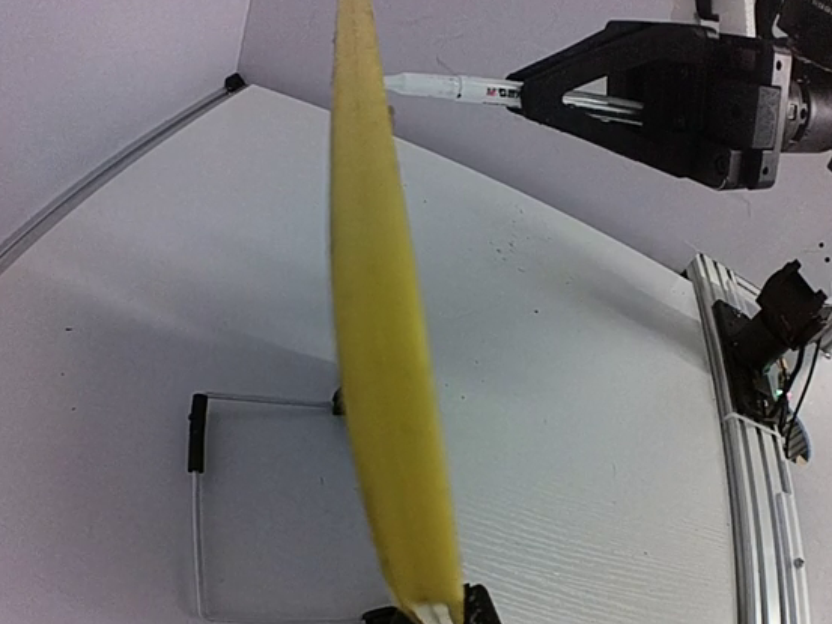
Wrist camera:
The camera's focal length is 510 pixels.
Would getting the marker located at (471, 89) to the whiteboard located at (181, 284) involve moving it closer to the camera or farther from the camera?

Farther

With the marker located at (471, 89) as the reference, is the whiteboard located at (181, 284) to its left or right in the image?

Left

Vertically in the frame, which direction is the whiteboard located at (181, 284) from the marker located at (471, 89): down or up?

Down

